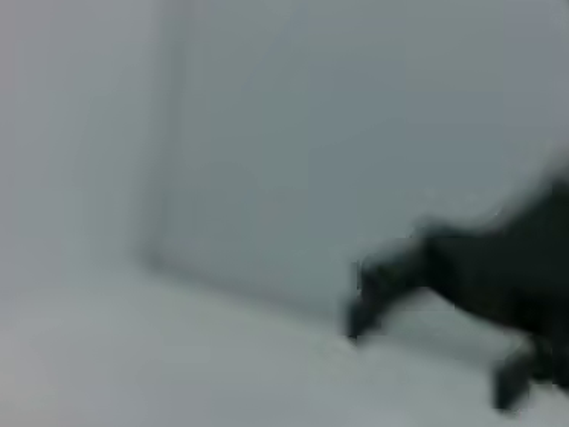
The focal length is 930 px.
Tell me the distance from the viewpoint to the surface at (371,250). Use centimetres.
~86.5 cm
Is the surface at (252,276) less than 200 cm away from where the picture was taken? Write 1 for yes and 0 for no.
1
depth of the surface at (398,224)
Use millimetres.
~856 mm
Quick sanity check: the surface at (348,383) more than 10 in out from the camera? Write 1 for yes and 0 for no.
1
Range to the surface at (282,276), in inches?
~34.8 in
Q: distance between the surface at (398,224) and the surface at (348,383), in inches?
~8.4 in
